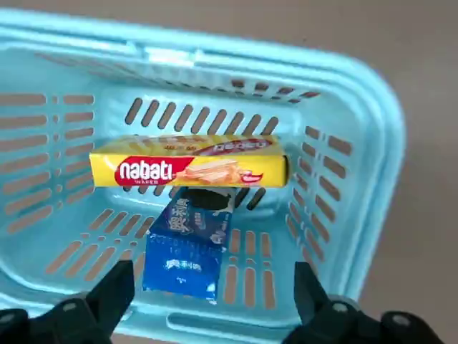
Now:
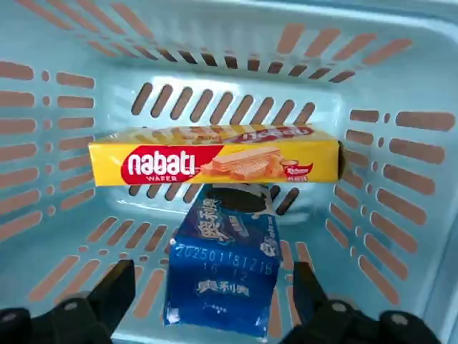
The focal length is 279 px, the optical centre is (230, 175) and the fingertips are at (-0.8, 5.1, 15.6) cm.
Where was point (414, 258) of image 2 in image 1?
[327, 246]
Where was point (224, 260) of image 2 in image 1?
[184, 246]
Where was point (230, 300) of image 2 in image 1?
[189, 274]
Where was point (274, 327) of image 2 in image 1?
[228, 295]
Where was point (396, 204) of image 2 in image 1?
[323, 207]
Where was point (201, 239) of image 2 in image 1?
[168, 231]
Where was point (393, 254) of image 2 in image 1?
[318, 244]
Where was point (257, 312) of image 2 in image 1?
[207, 282]
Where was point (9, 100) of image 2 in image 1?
[28, 122]
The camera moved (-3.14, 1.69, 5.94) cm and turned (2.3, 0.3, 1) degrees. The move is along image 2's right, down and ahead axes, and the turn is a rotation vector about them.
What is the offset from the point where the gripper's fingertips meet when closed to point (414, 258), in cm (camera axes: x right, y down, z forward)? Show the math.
Match in image 1: (327, 246)
Lens distortion: small
Without the rotation = (327, 246) rotated by (-2.3, -0.3, -1) degrees = (328, 256)
Disparity in x = 328 - 414 = -86 px
Pixels from centre = 328 - 230 = 98 px
Depth = (focal length · move right - pixels from centre · move ahead) / disparity = (279 · (-3.14) - 98 · 5.94) / (-86) = (-876.06 - 582.12) / (-86) = -1458.18 / (-86) = 17.0 cm
Right of the camera ≈ 11.4 cm
Down from the camera ≈ 5.1 cm
From the fingertips = (right, down, depth) - fingertips = (11.4, 5.1, 17.0) - (-0.8, 5.1, 15.6) = (12.2, 0.0, 1.4) cm
Would the fingertips close on that exact spot? no
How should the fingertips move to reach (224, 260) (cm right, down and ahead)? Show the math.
Match in image 1: (184, 246)
Lens distortion: small
Without the rotation = (184, 246) rotated by (-2.3, -0.3, -1) degrees = (183, 259)
Disparity in x = 183 - 224 = -41 px
Pixels from centre = 183 - 230 = -47 px
Depth = (focal length · move right - pixels from centre · move ahead) / disparity = (279 · (-3.14) - (-47) · 5.94) / (-41) = (-876.06 - (-279.18)) / (-41) = -596.88 / (-41) = 14.6 cm
Right of the camera = (x - centre x) · depth / focal length = (224 - 230) · 14.6 / 279 = -0.3 cm
Down from the camera = (y - centre y) · depth / focal length = (260 - 175) · 14.6 / 279 = 4.4 cm
From the fingertips = (right, down, depth) - fingertips = (-0.3, 4.4, 14.6) - (-0.8, 5.1, 15.6) = (0.5, -0.7, -1.0) cm
Would the fingertips close on that exact spot? yes
